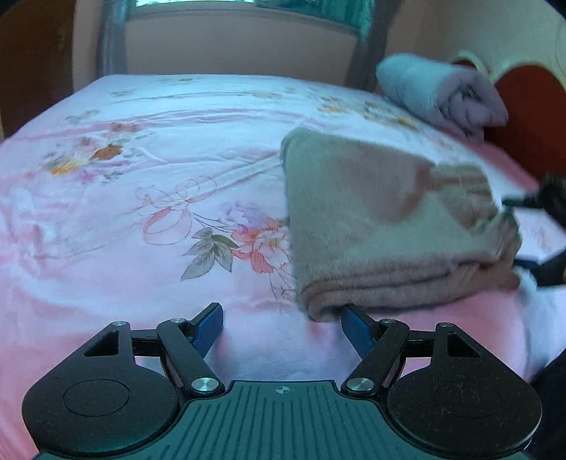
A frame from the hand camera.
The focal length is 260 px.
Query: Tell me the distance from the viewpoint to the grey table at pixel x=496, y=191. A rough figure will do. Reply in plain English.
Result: I don't see any grey table in this image.
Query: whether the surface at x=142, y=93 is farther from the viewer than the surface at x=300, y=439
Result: yes
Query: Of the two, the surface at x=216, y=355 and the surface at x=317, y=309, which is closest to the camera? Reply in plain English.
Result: It's the surface at x=216, y=355.
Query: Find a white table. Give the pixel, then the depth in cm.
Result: I can't see the white table here.
